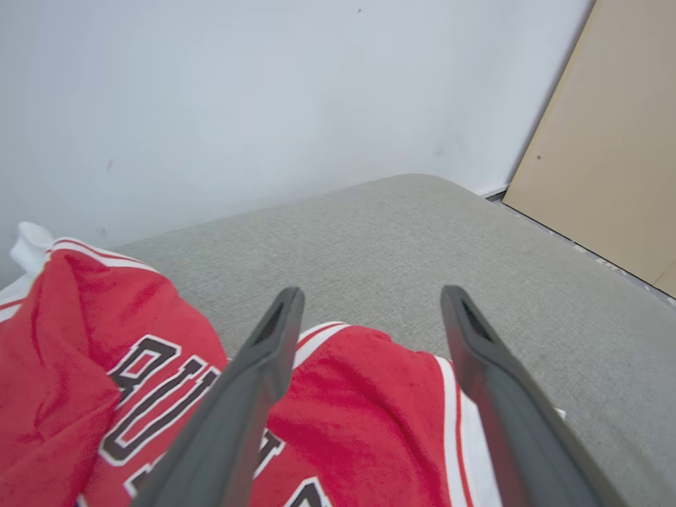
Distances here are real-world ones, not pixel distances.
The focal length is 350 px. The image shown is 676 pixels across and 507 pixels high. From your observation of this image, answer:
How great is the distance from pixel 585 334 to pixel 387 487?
0.263 metres

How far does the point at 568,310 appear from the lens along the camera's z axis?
0.338 metres

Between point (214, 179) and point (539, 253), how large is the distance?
1.555 ft

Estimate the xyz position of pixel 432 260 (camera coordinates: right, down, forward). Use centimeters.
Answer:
(9.9, 0.7, 36.4)

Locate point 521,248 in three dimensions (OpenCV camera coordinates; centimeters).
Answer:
(23.3, -0.7, 42.6)

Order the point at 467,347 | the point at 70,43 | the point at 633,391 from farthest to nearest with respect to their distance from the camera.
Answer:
the point at 70,43
the point at 633,391
the point at 467,347

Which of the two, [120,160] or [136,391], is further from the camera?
[120,160]

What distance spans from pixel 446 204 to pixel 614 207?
2.797 feet

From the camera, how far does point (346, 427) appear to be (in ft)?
0.556

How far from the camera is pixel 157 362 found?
18.9 cm

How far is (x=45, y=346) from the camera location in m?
0.176

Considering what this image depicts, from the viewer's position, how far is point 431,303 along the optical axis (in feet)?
1.002

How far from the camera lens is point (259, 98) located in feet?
1.682

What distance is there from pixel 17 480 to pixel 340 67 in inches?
23.57

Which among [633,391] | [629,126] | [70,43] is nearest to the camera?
[633,391]

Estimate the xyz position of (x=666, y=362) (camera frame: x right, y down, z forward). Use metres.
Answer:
(0.319, 0.108, 0.309)

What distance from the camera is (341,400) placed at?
0.185 metres

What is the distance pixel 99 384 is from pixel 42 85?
13.83 inches

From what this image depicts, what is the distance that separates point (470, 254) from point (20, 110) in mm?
499

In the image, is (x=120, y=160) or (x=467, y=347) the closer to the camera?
(x=467, y=347)

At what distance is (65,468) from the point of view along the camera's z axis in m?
0.146

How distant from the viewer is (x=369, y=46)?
0.578 meters

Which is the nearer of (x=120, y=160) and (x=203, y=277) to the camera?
(x=203, y=277)
